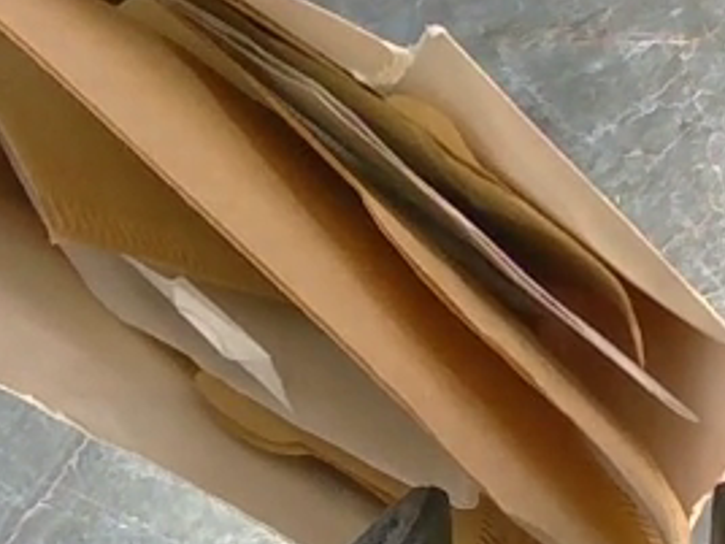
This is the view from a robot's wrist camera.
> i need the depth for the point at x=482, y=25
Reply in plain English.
About 10.9 inches.
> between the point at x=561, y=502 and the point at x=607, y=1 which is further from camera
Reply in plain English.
The point at x=607, y=1 is further.
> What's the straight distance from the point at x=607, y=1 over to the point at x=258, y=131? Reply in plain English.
roughly 5.4 inches
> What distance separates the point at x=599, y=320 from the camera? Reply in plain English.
Looks like 6.6 inches.
